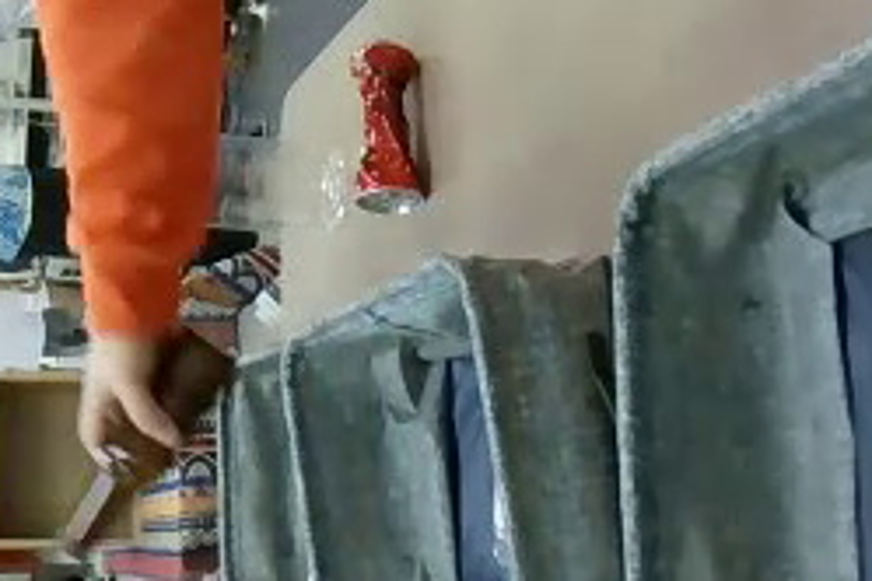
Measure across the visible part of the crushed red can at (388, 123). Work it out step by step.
Real size ≈ 12.6 cm
Edges: (386, 43), (391, 211)
Size in pixels = √((391 − 386)² + (211 − 43)²) = 168 px
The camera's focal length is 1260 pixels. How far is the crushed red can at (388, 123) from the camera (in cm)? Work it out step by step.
Distance from the camera = focal length × real size / size in pixels = 1260 × 12.6 / 168 = 94.5 cm
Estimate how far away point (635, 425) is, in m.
0.480
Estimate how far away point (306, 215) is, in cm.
120.7
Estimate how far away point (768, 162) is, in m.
0.469
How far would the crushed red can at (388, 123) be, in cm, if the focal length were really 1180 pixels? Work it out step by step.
Distance from the camera = focal length × real size / size in pixels = 1180 × 12.6 / 168 = 88.5 cm
